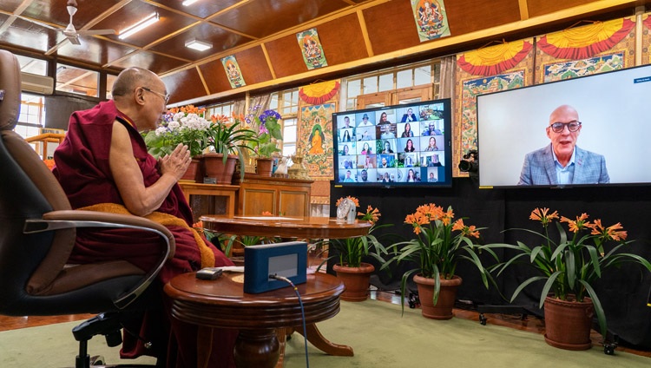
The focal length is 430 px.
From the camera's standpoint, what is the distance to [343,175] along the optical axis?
13.5 ft

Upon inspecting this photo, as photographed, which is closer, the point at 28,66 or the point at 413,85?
the point at 413,85

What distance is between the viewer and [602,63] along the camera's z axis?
12.5 feet

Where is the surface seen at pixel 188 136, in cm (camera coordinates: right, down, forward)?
(-99, -34, 311)

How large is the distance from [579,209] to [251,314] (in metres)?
2.57

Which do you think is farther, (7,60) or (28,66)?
(28,66)

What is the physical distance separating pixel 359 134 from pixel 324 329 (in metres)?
2.00

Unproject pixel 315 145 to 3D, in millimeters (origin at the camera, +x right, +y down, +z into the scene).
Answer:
(-144, -559, 6234)

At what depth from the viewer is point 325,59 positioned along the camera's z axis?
19.3 feet

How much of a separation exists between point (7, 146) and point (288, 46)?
542 centimetres

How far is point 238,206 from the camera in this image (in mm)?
3377

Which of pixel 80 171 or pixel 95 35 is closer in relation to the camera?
pixel 80 171

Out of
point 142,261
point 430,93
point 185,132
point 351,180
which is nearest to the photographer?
point 142,261

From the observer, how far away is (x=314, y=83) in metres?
6.27

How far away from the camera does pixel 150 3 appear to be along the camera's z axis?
540 centimetres

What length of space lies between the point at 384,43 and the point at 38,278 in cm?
481

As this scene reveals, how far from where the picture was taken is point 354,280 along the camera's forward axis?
3.33 metres

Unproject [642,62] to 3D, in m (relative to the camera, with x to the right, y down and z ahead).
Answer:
(2.63, -1.01, 3.58)

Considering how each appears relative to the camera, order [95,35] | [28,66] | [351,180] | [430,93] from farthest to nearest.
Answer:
1. [28,66]
2. [95,35]
3. [430,93]
4. [351,180]

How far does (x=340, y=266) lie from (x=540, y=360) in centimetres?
163

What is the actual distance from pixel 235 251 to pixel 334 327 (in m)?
1.04

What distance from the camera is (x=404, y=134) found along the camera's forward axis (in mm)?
3711

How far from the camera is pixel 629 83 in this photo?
8.43 ft
